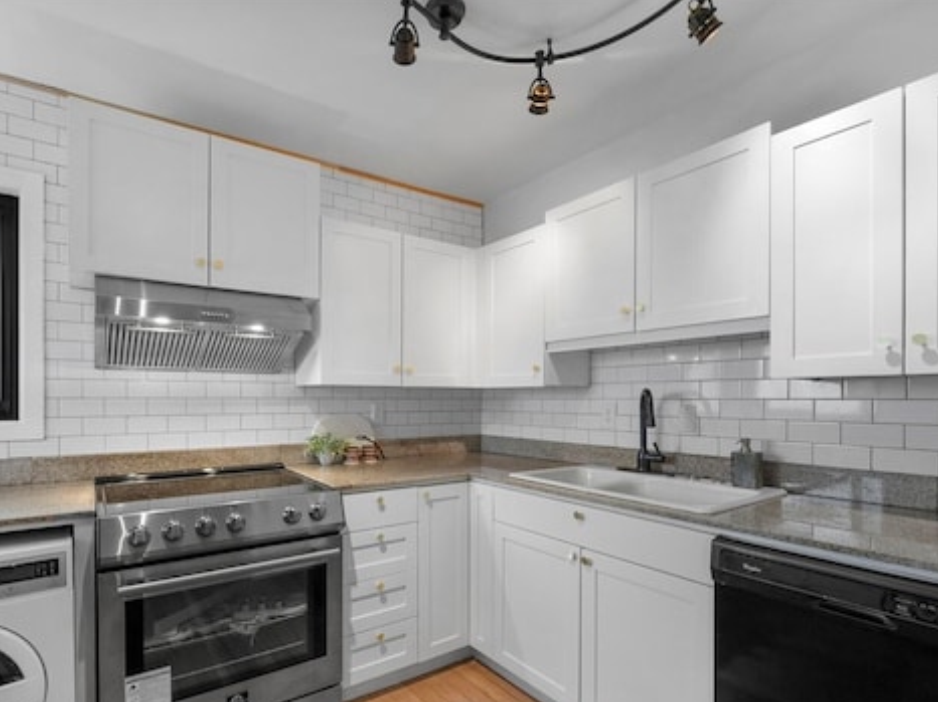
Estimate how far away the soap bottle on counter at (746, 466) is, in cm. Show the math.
Opposite edges: (746, 437), (746, 488)
Physical size ≈ 20.1 cm
Apparent size = 488 − 437 = 51 px
Focal length ≈ 520 px
Depth = focal length × physical size ÷ apparent size = 520 × 20.1 ÷ 51 = 204.9 cm
